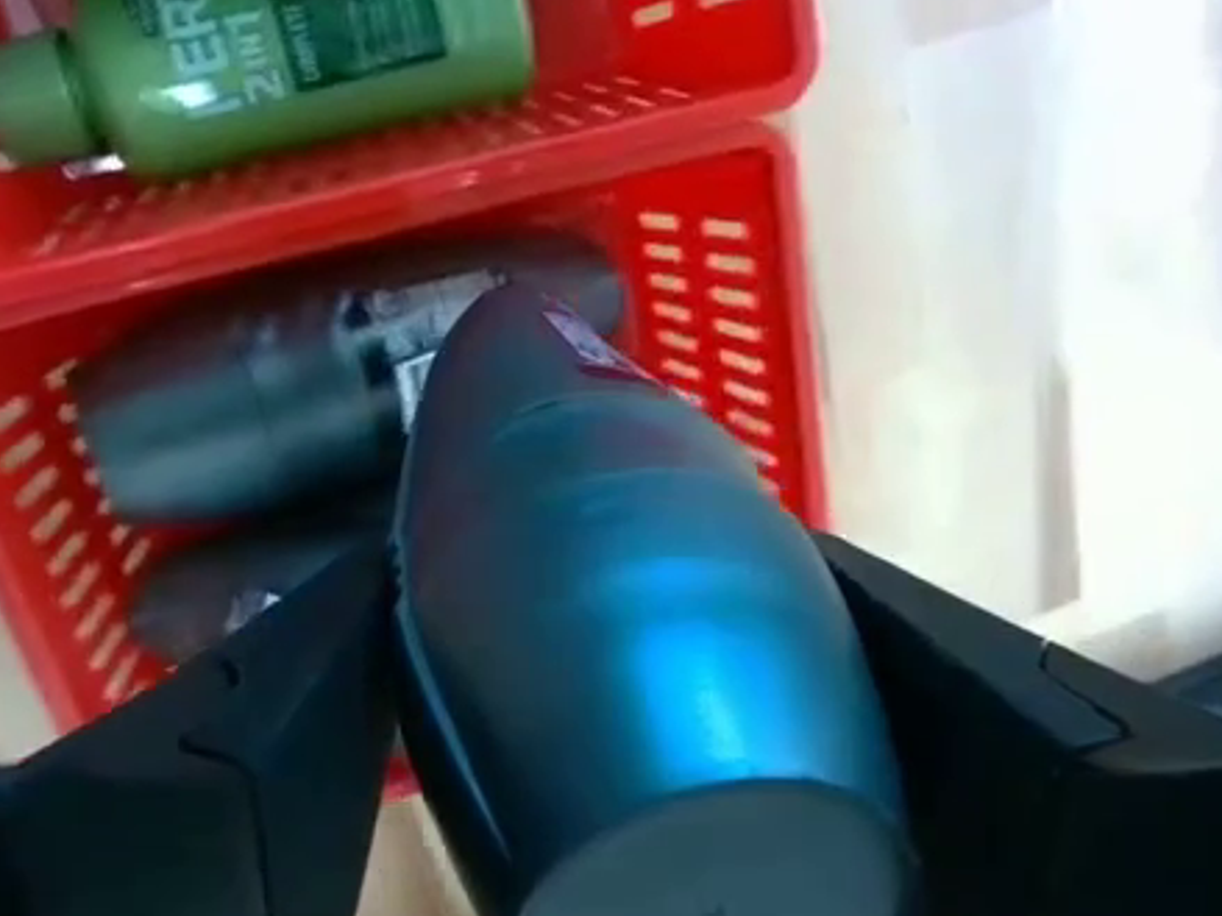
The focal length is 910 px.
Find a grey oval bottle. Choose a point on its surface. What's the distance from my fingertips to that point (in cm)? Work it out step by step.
Where the fingertips would meet: at (618, 587), depth ≈ 10.9 cm
Grey oval bottle: at (602, 588), depth ≈ 6.9 cm
Ahead = object depth − fingertip depth = 6.9 − 10.9 = -4.0 cm
Right of the fingertips ≈ -0.5 cm
Down from the fingertips ≈ -0.7 cm
Total distance = √(ahead² + right² + down²) = √((-4.0)² + (-0.5)² + (-0.7)²) = 4.1 cm
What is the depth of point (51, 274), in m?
0.137
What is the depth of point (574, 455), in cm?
8.3
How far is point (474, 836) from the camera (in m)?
0.068
